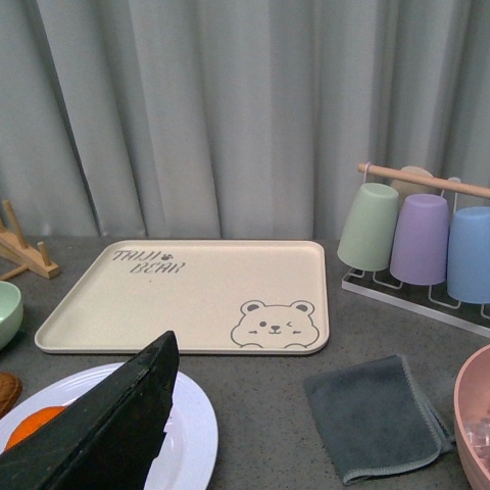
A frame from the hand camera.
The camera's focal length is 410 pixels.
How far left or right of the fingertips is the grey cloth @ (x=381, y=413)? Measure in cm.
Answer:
7.1 centimeters right
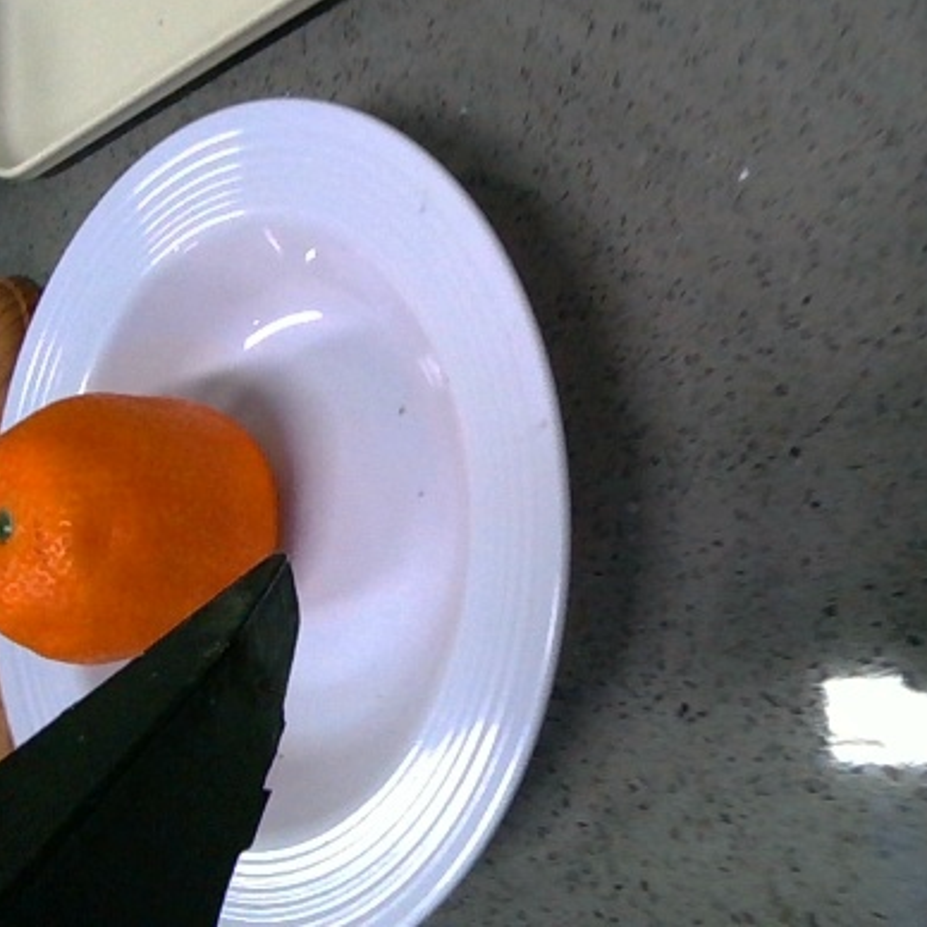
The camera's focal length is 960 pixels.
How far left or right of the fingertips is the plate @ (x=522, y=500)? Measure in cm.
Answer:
2.3 centimeters left
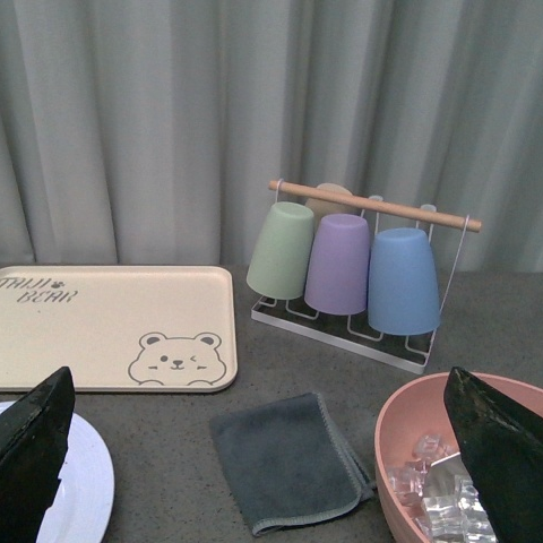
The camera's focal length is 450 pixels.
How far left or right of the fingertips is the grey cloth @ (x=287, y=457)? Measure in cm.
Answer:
6.2 centimeters right
